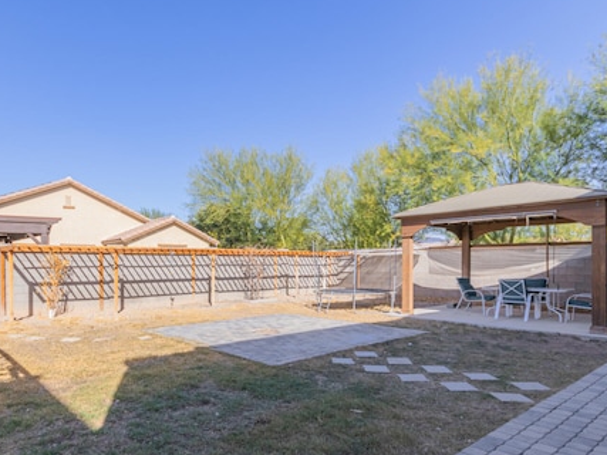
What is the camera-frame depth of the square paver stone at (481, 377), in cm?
423.8
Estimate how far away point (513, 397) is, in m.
3.60
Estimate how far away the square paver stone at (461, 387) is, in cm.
391.6
